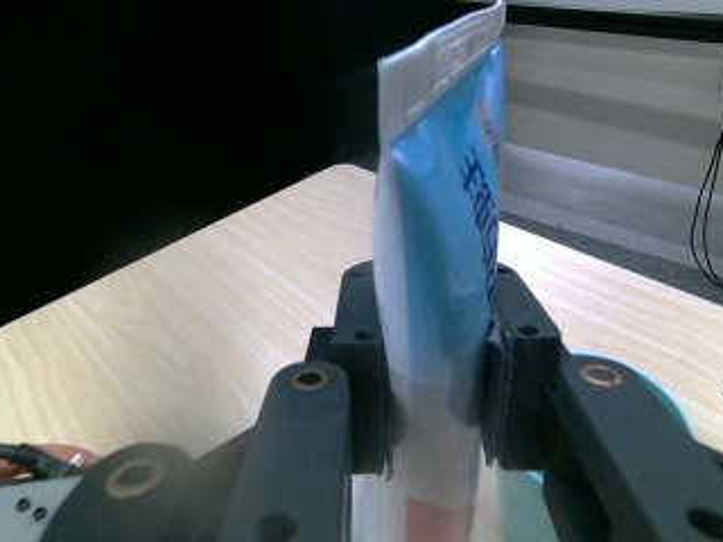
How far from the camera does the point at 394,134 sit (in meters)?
0.062

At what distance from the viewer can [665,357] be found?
0.373m

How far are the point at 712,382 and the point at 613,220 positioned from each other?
1.480 metres

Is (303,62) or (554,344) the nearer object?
(554,344)

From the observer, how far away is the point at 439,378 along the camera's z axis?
78 millimetres

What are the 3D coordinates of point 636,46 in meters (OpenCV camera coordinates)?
(0.724, -0.594, 1.258)

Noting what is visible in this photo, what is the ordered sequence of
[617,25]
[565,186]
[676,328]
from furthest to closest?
[565,186]
[617,25]
[676,328]

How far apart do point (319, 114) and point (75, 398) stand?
127.8 centimetres

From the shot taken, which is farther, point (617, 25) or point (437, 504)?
point (617, 25)

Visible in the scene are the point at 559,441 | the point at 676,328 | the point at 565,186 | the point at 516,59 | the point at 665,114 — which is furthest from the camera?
the point at 565,186

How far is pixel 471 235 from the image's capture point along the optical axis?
7.3 cm

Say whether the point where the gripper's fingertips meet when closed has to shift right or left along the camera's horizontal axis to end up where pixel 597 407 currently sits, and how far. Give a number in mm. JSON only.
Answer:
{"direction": "right", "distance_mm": 18}

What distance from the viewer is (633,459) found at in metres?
0.054

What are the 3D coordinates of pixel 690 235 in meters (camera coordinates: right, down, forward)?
(0.997, -0.106, 1.442)

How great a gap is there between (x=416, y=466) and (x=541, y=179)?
193.0cm

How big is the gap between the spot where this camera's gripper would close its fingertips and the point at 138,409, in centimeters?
35.8

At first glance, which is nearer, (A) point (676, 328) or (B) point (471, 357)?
(B) point (471, 357)

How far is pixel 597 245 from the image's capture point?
1.633m

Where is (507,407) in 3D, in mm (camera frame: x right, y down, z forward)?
(24, 22, 79)

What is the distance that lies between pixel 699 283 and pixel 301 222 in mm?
1347

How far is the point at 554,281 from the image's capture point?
1.510 feet

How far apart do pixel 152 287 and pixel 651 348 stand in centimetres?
47.6

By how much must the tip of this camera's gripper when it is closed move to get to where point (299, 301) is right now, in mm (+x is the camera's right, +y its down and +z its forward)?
(-73, 23, 367)

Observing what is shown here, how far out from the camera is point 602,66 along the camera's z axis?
1.346m

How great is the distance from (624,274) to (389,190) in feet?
1.516

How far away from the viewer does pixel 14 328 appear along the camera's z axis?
1.637ft

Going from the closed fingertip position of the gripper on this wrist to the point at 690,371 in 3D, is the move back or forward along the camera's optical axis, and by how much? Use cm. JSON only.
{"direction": "forward", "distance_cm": 24.8}
